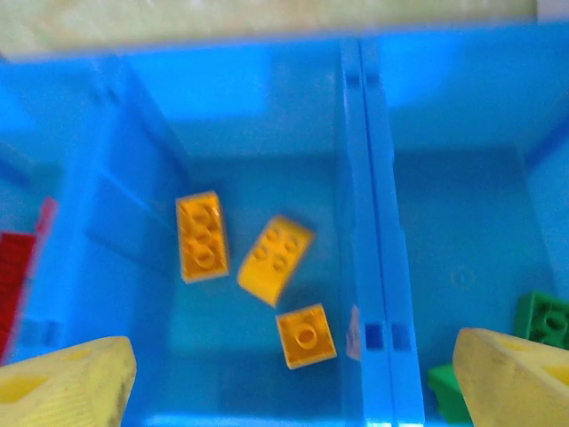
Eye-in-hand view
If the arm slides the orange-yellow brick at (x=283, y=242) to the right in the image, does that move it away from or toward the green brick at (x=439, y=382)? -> Toward.
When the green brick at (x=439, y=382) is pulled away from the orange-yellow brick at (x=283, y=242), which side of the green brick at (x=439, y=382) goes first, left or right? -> Right.
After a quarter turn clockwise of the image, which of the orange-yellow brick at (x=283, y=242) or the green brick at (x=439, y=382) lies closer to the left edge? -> The green brick.
